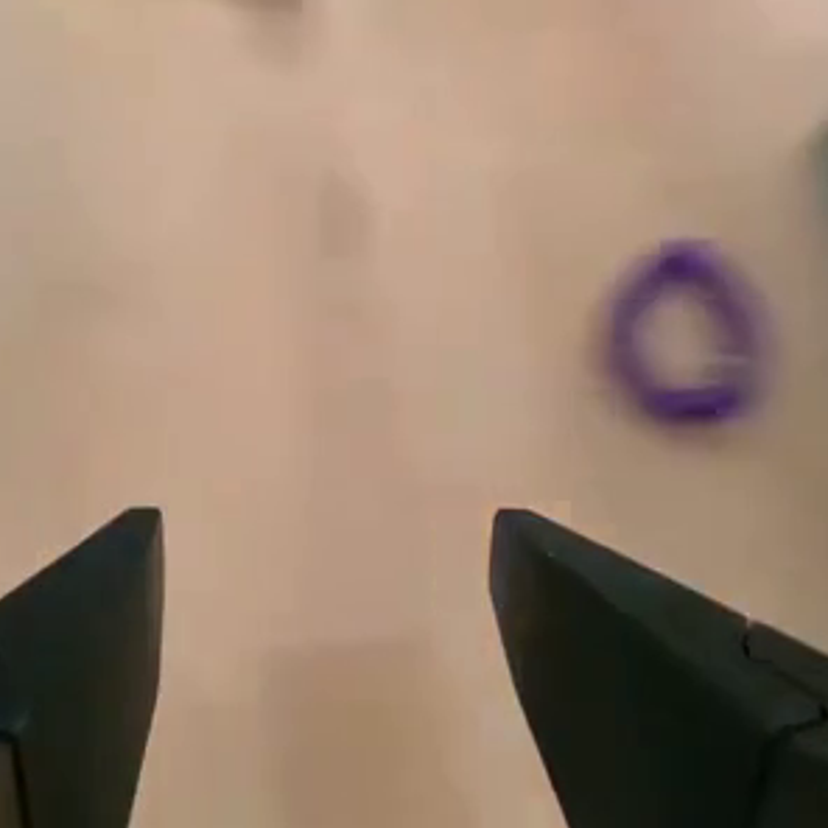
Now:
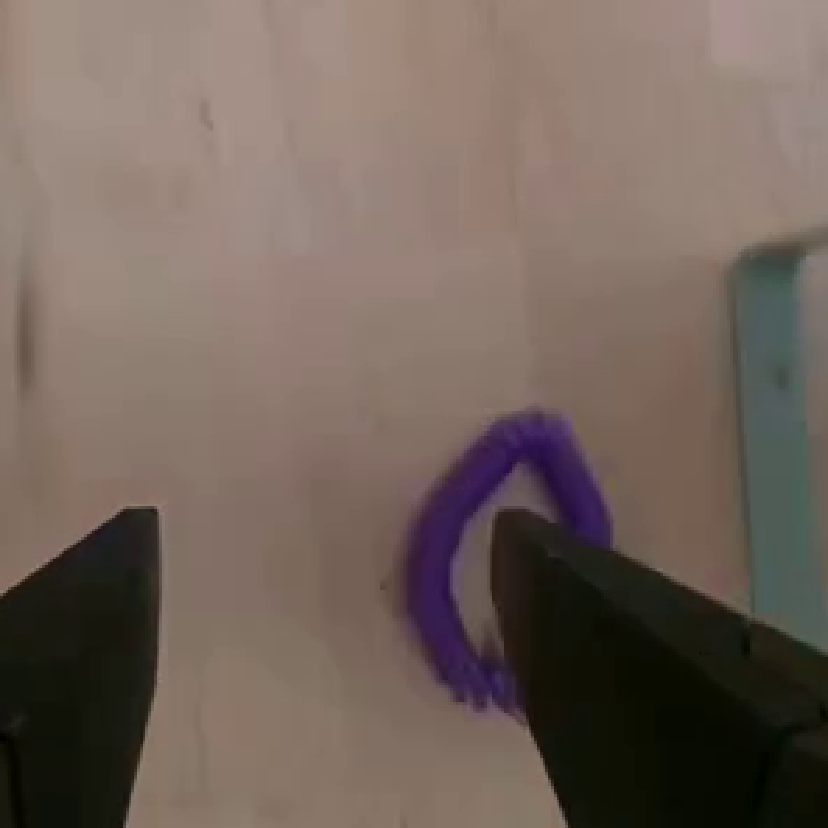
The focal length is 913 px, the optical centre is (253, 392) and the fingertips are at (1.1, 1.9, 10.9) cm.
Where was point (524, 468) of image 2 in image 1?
[680, 272]
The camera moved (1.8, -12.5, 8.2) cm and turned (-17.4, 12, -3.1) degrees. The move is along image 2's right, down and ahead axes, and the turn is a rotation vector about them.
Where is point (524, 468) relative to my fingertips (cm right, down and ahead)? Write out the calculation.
Match in image 1: (680, 272)
Lens distortion: small
With the camera's turn undone = (680, 272) rotated by (17.4, -12, 3.1) degrees = (502, 8)
Parallax in y = 8 - 468 = -460 px
Pixels from centre = 8 - 392 = -384 px
Depth = (focal length * move down - pixels from centre * move ahead) / parallax = (913 * (-12.5) - (-384) * 8.2) / (-460) = (-11412.5 - (-3148.8)) / (-460) = -8263.7 / (-460) = 18.0 cm
Right of the camera = (x - centre x) * depth / focal length = (524 - 253) * 18.0 / 913 = 5.3 cm
Down from the camera = (y - centre y) * depth / focal length = (468 - 392) * 18.0 / 913 = 1.5 cm
Offset = (right, down, depth) - fingertips = (5.3, 1.5, 18.0) - (1.1, 1.9, 10.9) = (4.2, -0.4, 7.1) cm
Would closing now pinch that exact spot? no
